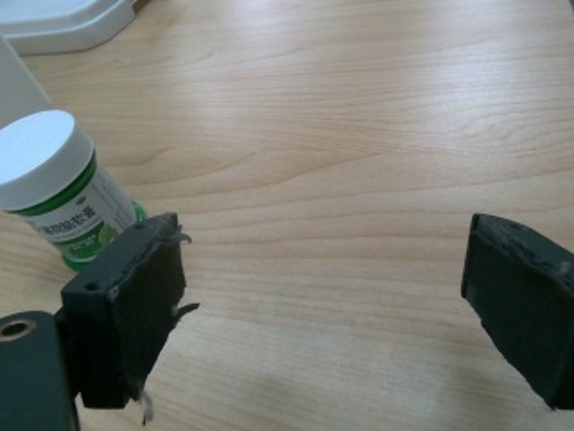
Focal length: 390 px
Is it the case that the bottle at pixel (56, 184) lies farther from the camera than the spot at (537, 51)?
no
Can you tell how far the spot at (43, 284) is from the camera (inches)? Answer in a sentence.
The camera sees the spot at (43, 284) at a depth of 6.5 in.
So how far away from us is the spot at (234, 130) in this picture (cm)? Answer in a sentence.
From where the picture was taken, the spot at (234, 130) is about 20.5 cm away.
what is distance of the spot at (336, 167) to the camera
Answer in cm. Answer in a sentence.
In this image, the depth of the spot at (336, 167) is roughly 17.0 cm.
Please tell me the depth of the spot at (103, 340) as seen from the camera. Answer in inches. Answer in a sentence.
The spot at (103, 340) lies at roughly 2.6 in from the camera.
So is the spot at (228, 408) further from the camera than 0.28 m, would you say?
no
